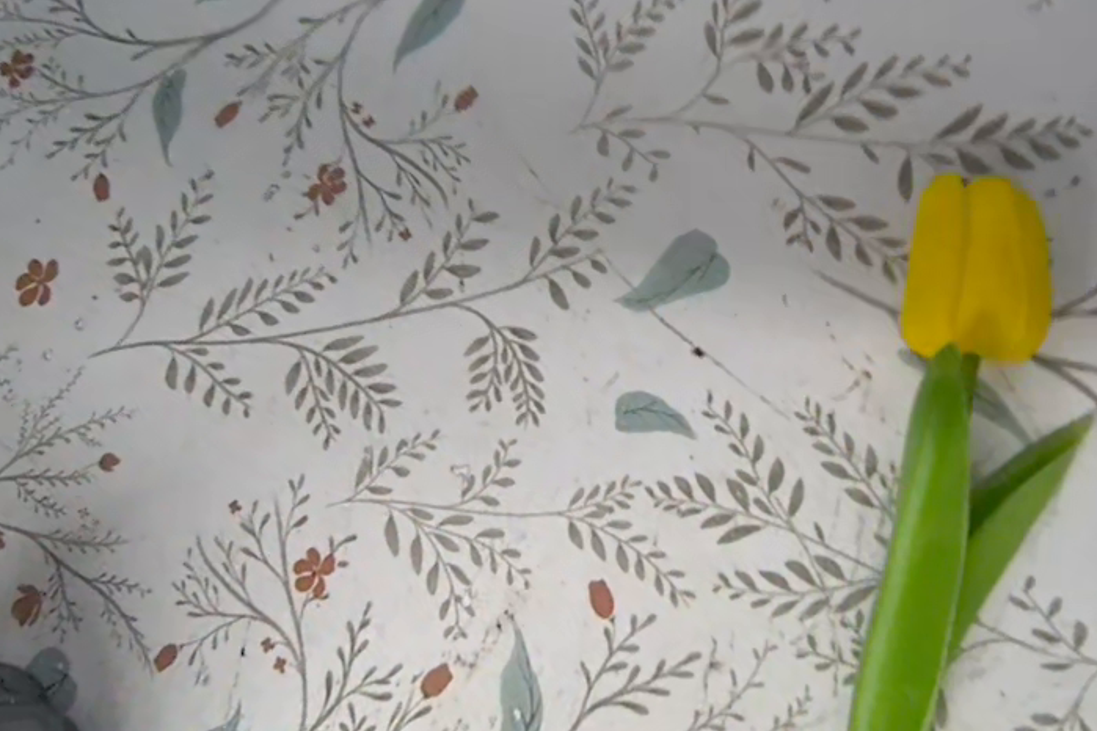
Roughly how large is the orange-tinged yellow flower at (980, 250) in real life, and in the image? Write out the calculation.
Real span ~ 3.8 cm
Opposite edges: (974, 355), (985, 178)
Span in the image = sqrt((985 - 974)**2 + (355 - 178)**2) = 177 px
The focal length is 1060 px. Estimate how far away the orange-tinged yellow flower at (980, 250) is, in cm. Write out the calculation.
Depth = focal length * real span / span in the image = 1060 * 3.8 / 177 = 22.8 cm
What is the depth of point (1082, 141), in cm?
27.0
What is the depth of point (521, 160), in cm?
30.9
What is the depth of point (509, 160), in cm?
31.0
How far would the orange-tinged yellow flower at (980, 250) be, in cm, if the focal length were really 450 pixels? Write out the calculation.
Depth = focal length * real span / span in the image = 450 * 3.8 / 177 = 9.7 cm
